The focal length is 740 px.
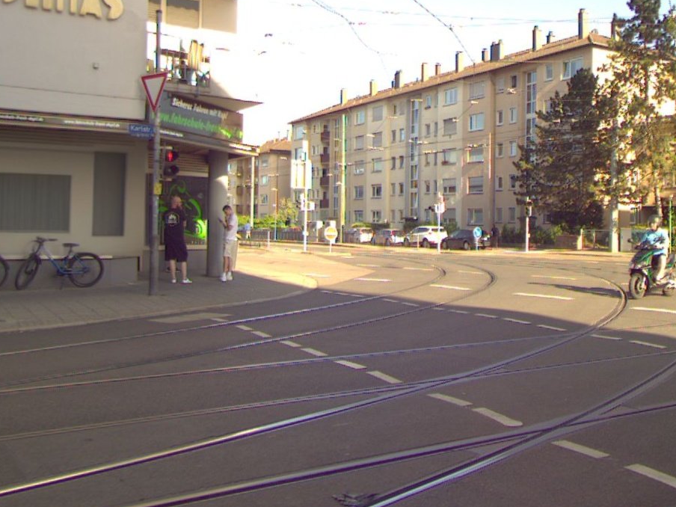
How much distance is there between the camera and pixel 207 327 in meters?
9.22

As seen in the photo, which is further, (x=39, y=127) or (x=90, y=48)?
(x=39, y=127)

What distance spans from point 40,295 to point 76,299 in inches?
34.0

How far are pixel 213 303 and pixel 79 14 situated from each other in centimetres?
605

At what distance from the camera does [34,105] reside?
13.5m

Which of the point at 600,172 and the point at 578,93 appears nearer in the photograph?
the point at 600,172

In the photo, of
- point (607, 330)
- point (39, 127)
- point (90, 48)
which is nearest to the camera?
point (607, 330)

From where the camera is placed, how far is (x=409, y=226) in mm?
59201

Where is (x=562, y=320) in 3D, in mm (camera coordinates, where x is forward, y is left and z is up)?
(10150, -3109, -889)

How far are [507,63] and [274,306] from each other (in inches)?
2182

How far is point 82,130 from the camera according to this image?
1539 centimetres

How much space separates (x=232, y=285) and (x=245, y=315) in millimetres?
4863

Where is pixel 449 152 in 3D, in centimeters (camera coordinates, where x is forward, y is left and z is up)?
(6942, -1059, 923)

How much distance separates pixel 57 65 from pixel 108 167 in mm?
2579

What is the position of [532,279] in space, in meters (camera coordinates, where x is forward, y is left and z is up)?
(16.87, -4.47, -0.56)

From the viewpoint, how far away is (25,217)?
14.9 metres

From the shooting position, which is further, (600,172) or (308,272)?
(600,172)

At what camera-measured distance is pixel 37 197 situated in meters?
15.0

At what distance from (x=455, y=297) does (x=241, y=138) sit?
7666 millimetres

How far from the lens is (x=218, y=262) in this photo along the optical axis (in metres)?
19.1

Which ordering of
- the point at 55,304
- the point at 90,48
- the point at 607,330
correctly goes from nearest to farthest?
the point at 607,330, the point at 55,304, the point at 90,48

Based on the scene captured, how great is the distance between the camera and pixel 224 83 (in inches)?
634

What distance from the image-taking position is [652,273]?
14.9 m
